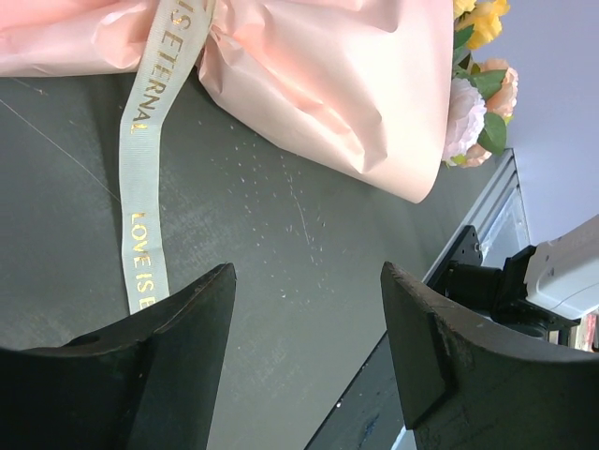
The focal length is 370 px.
To push the cream ribbon at pixel [180, 28] off the farther of the photo's left and right edges, which side of it do I poke, right or left?
left
Which half of the photo should I crop off to keep the cream ribbon at pixel [180, 28], left or right?
right
